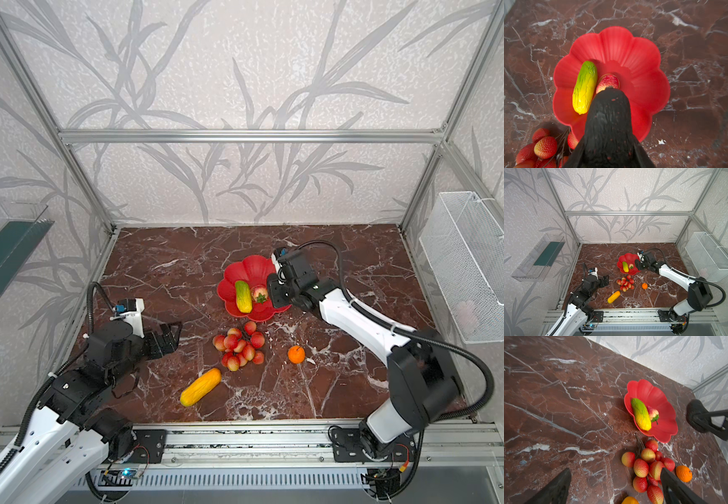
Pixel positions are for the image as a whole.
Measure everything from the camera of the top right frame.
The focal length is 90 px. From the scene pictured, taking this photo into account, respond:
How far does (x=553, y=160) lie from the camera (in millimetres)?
181

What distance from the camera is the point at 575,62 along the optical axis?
0.804ft

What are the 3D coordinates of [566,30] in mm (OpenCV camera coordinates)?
(-173, -175, 317)

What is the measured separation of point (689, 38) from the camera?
0.26 metres

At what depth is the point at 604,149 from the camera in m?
0.07

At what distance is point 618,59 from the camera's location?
0.26 metres

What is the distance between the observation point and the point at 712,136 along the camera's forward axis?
207mm

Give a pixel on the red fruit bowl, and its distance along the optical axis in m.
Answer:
[615, 36], 0.238 m

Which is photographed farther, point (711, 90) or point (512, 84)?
point (512, 84)

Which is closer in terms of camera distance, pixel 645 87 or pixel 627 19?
pixel 645 87

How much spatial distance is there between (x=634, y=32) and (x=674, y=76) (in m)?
0.16

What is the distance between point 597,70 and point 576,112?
0.12m

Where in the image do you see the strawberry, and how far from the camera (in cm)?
[608, 82], 20.9 cm

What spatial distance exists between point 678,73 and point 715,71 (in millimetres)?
76

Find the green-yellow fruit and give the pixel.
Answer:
[584,87]

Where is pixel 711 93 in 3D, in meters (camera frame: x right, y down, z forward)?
(0.207, 0.018, 0.227)

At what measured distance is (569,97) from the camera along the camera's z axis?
227 millimetres

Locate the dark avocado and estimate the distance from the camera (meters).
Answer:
(607,123), 0.071 meters

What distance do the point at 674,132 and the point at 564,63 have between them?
29.7 cm

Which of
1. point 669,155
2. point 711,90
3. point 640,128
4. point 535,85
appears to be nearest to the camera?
point 640,128

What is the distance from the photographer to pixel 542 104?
0.849ft
